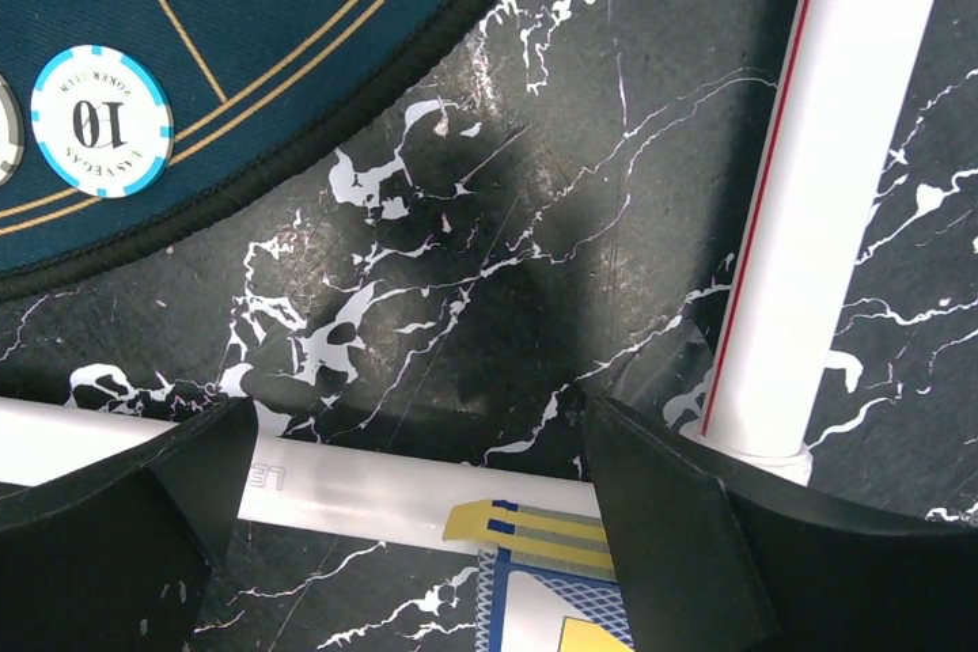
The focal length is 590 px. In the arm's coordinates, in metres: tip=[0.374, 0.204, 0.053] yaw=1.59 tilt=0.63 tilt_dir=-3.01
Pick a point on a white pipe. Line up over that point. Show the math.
White pipe: at (855, 41)
Spot straight below the gripper: (427, 365)
Gap right in the picture ≈ 0.096 m
Gap up in the picture ≈ 0.085 m
Picture right, in the arm's axes = (cos(yaw), sin(yaw)) = (cos(1.59), sin(1.59)) = (-0.019, 1.000)
Picture up, in the arm's axes = (-sin(yaw), cos(yaw)) = (-1.000, -0.019)
Move = gap right × picture right + gap up × picture up = 0.096 × (-0.019, 1.000) + 0.085 × (-1.000, -0.019) = (-0.087, 0.094) m
Target = tip + move = (0.374, 0.204) + (-0.087, 0.094) = (0.287, 0.298) m
Distance to move = √((-0.087)² + 0.094²) = 0.128 m
Already lined up (within 0.02 m)? 0.128 ≥ 0.02, so no
